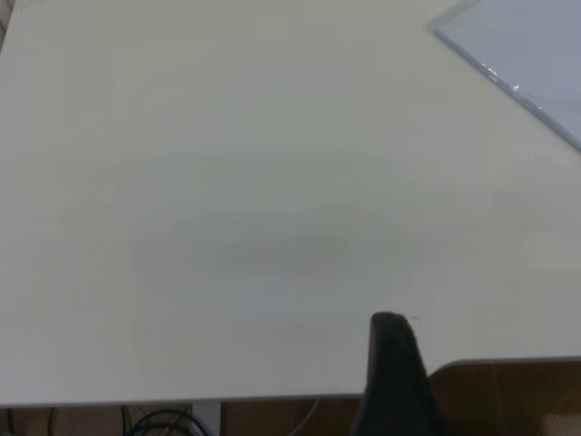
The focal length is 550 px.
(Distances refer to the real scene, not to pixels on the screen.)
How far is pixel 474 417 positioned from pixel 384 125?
2.719 feet

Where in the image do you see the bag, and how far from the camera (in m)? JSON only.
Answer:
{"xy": [526, 44], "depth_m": 0.616}

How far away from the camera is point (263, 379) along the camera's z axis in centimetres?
46.5

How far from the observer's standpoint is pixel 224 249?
516 mm

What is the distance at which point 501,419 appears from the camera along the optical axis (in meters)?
1.165

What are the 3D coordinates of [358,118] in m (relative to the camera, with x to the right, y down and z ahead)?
(0.064, -0.111, 0.579)

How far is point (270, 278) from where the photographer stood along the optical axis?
1.647 ft

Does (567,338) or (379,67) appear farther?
(379,67)

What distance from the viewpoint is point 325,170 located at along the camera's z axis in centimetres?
55.2

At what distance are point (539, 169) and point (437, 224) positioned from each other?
0.396 feet

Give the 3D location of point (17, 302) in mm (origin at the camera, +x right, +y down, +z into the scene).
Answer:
(-247, 69, 497)

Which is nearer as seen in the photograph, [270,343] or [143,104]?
[270,343]

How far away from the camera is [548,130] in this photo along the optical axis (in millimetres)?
566

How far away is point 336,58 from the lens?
2.020 feet

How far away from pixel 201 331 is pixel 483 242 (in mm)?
266

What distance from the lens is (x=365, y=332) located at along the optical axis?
479mm

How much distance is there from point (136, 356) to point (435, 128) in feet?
1.185
